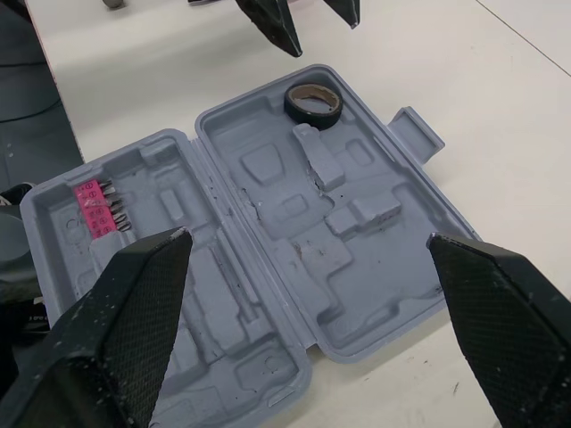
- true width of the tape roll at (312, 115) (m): 0.045
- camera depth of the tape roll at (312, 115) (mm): 253
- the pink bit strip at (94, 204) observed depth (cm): 23.1
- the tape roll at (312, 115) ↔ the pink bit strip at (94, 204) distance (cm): 16.3
